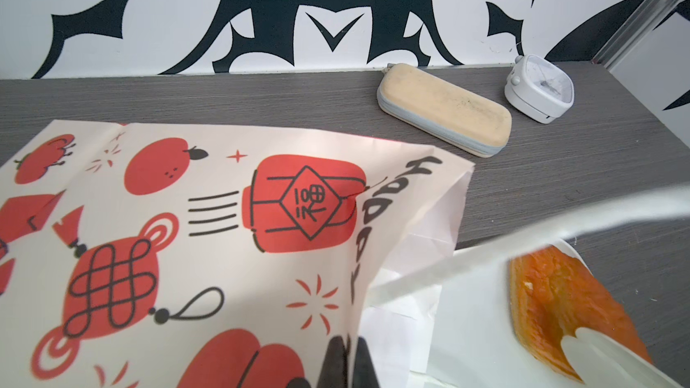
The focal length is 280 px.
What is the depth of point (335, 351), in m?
0.084
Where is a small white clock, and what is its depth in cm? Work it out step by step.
Location: (538, 88)
Endpoints: (511, 72), (569, 107)
Apparent size = sqrt((569 - 511)^2 + (107 - 72)^2) = 68 px
Physical size ≈ 9.5 cm
Depth = focal length * physical size / apparent size = 280 * 9.5 / 68 = 39.1 cm
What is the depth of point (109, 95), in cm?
33.7
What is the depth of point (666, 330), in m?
0.284
